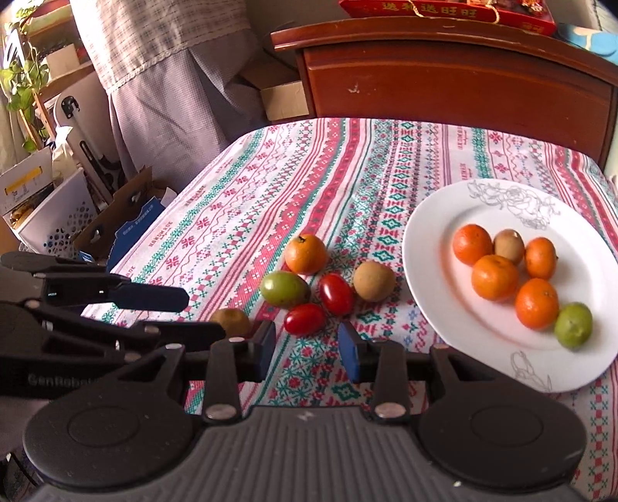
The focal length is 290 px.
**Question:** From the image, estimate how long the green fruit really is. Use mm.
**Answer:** Roughly 36 millimeters.

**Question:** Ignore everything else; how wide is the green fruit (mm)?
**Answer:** It measures about 26 millimeters.

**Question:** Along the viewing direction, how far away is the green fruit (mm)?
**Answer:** About 195 millimeters.

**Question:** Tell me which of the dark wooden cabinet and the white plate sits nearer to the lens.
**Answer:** Closer: the white plate

